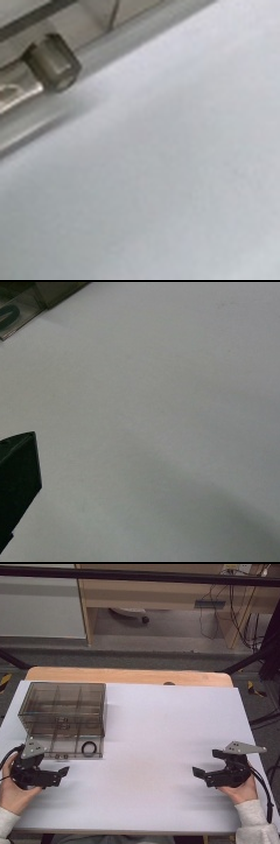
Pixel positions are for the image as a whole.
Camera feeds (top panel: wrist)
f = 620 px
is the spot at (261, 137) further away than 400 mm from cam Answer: No.
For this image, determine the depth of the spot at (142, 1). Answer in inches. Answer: It's about 6.3 in away.
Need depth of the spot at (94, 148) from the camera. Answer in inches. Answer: The spot at (94, 148) sits about 5.9 in away.
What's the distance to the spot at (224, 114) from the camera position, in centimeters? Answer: Maybe 16.1 cm.
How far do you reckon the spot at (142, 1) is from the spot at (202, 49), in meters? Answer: My estimate is 0.021 m.
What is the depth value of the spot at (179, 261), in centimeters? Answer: Around 14.4 cm.
